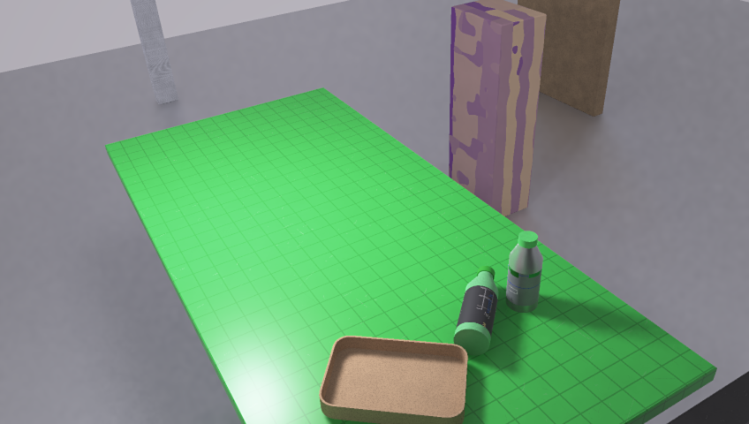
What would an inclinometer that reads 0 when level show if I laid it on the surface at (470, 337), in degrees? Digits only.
90
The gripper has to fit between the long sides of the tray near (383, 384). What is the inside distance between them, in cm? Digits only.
13.3
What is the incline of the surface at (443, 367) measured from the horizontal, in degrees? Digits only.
0
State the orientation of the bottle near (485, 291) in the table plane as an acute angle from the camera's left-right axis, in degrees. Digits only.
74
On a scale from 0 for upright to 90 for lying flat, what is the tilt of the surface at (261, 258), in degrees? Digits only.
90
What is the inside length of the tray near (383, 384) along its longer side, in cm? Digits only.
20.1
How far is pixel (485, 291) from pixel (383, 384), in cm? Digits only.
22.7
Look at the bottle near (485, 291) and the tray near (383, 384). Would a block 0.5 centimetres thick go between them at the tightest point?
yes
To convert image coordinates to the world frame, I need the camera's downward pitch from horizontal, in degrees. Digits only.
33
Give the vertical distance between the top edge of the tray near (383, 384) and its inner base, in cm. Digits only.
2.4
